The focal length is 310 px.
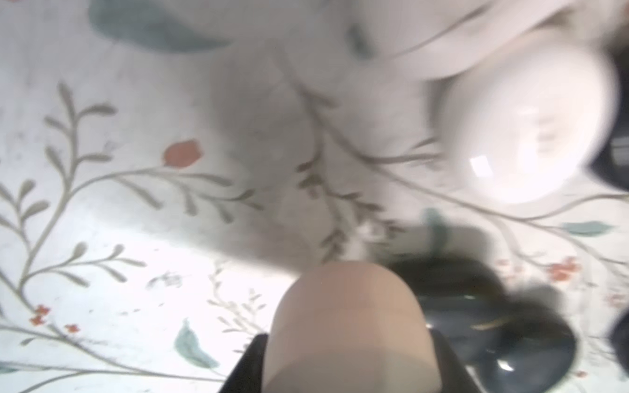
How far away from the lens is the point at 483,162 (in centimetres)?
8.4

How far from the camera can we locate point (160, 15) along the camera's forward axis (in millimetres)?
78

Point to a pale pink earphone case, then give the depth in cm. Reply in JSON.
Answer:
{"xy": [349, 351], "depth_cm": 6.8}

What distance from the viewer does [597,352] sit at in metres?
0.173

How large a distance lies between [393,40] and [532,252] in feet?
0.371

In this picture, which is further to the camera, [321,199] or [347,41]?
[321,199]

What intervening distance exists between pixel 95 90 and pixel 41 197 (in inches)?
1.39

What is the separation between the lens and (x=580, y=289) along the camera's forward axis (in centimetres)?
14.5

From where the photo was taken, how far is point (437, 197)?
0.365 feet

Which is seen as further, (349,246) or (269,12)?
(349,246)

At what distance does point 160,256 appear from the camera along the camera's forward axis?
0.111 metres

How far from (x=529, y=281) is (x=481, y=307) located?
51 mm

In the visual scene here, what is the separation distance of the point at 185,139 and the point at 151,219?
2.8cm

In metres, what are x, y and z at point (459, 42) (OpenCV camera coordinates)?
(0.033, -0.032, 0.066)

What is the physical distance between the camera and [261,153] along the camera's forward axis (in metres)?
0.097

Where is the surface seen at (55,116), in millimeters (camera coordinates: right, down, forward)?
(-67, -20, 87)

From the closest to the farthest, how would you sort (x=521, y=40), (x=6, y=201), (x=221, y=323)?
(x=521, y=40) < (x=6, y=201) < (x=221, y=323)

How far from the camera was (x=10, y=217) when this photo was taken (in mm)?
100
